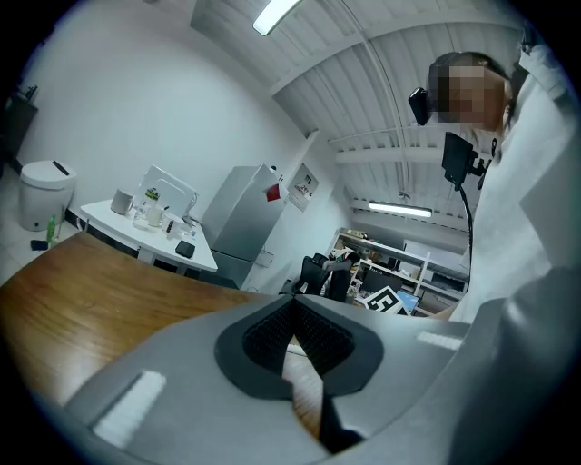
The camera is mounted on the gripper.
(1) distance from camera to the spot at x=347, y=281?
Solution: 1.20 meters
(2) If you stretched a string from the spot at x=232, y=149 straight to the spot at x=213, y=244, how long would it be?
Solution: 1.18 meters
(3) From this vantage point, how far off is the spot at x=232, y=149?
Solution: 1.44 meters
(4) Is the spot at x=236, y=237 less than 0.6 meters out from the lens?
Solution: no
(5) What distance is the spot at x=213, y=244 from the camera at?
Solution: 1.01 meters
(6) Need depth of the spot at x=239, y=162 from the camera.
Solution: 1.53 meters
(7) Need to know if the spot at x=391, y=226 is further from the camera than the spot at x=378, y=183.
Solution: yes
